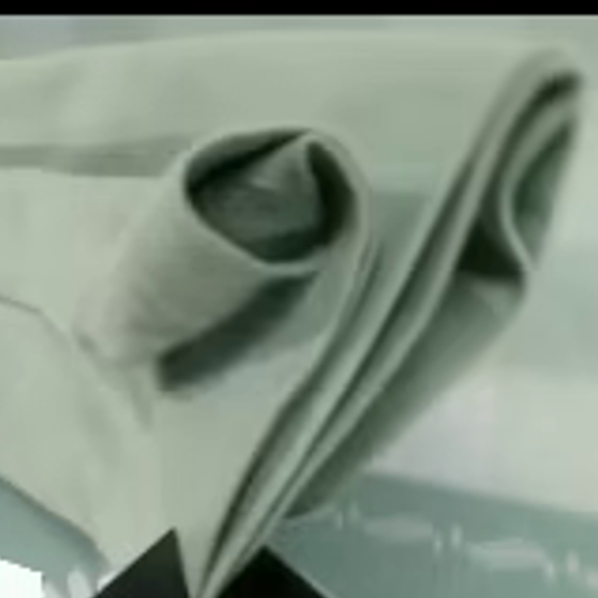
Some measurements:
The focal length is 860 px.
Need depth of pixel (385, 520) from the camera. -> 29.0 cm
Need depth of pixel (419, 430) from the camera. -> 28.0 cm
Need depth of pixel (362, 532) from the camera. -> 29.4 cm
